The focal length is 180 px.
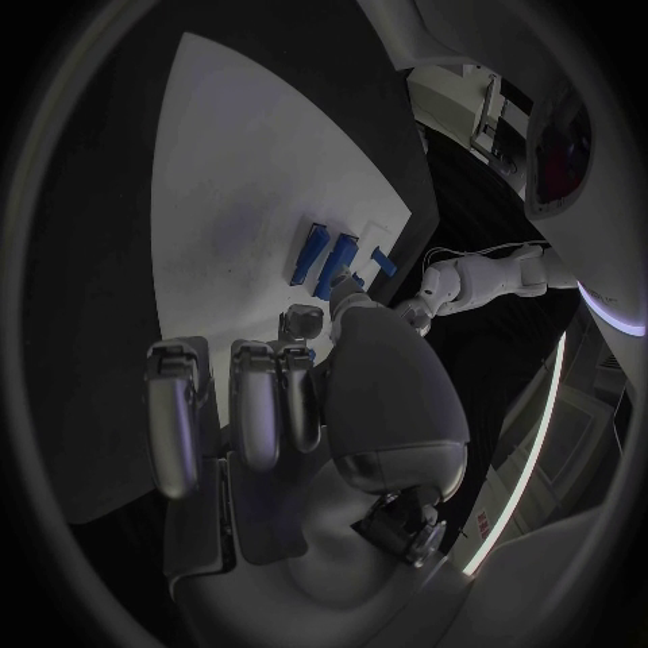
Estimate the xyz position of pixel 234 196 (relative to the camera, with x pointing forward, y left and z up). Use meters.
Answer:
(0.100, 0.056, 0.066)

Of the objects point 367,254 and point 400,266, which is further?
point 400,266

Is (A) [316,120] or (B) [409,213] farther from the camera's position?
(B) [409,213]

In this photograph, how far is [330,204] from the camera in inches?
6.49

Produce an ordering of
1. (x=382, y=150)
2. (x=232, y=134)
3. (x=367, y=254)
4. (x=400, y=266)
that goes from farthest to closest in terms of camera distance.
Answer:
(x=400, y=266)
(x=367, y=254)
(x=382, y=150)
(x=232, y=134)

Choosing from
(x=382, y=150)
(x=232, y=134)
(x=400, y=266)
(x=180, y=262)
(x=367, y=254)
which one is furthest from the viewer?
(x=400, y=266)

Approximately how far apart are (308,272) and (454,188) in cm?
144.3

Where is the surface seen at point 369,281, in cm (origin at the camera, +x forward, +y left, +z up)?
(37.0, -10.4, 7.0)

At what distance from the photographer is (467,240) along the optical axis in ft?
3.301

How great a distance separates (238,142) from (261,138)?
0.016 meters

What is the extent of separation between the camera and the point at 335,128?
0.117 meters

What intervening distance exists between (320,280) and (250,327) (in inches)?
3.43

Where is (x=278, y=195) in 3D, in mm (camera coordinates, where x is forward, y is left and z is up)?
(123, 31, 78)

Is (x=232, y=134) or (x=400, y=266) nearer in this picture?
(x=232, y=134)

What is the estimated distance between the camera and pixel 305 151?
0.376ft

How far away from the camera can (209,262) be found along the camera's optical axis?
11.4 centimetres

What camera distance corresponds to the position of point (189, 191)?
0.078 metres

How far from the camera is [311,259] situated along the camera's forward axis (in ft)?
0.542

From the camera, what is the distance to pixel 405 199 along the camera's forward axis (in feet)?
0.901

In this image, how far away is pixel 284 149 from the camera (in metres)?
0.103

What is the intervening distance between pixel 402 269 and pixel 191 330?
60.2 cm

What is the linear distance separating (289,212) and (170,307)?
0.363 ft

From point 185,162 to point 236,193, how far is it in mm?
38
